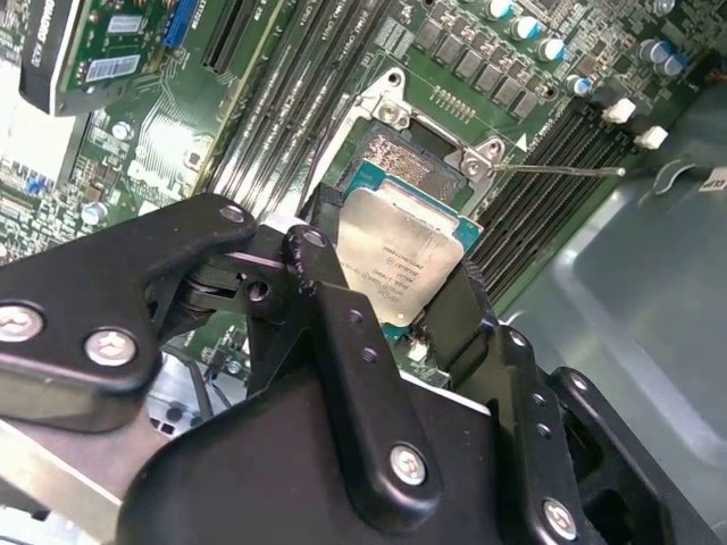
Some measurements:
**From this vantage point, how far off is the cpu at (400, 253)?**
0.146 m

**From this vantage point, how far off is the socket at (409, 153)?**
0.206 m

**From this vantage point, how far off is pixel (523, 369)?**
0.108 m

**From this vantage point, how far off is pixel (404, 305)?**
0.156 m

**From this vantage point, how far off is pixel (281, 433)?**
0.067 m

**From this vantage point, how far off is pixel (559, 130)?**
0.202 m

